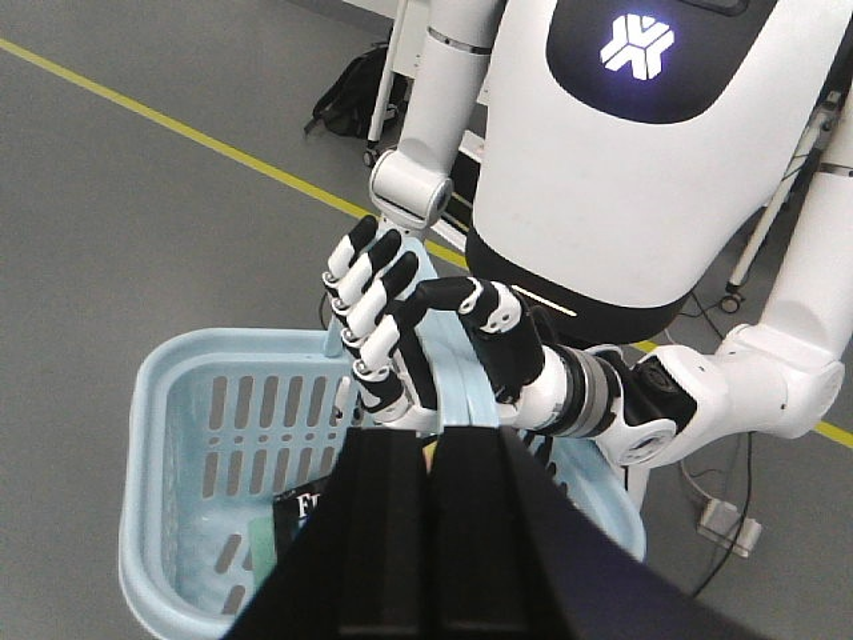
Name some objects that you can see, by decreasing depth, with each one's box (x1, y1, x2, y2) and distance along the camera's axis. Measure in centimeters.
- black backpack: [304, 43, 408, 139]; 257.2 cm
- white power adapter: [697, 499, 762, 559]; 143.7 cm

